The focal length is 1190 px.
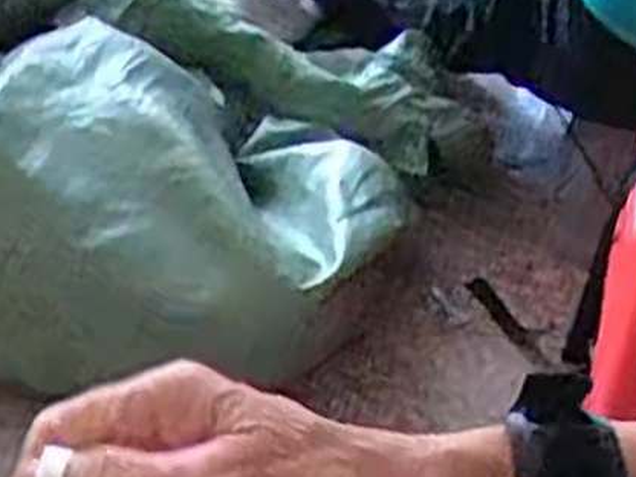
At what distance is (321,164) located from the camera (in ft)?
4.009

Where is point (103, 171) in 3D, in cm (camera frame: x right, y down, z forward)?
(-19.6, -6.1, 109.1)

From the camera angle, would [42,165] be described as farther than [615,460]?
Yes

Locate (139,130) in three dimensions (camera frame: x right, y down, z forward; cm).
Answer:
(-16.7, -10.1, 111.8)

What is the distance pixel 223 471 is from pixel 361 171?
33.95 inches

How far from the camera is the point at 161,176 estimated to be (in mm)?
1095

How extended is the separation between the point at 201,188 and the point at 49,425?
72.1 centimetres

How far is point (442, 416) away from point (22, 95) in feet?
1.679

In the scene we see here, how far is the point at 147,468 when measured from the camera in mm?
352

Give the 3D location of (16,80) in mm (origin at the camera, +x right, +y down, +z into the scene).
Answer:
(-284, -149, 1127)

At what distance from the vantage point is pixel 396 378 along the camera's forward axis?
1.163m

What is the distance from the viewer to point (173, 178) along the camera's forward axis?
109.3 cm

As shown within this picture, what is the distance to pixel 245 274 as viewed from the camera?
3.481ft

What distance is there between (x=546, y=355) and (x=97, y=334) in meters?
0.448

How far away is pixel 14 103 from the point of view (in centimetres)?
110.0

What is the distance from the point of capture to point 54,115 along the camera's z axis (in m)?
1.108

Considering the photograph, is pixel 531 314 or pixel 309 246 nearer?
pixel 309 246

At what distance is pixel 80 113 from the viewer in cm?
111.9

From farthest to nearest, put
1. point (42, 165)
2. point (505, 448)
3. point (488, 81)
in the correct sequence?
point (488, 81), point (42, 165), point (505, 448)

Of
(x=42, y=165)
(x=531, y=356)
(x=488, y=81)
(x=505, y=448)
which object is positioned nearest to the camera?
(x=505, y=448)

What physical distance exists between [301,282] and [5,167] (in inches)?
11.03

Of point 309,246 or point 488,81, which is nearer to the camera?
point 309,246

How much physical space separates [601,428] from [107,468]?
0.151m
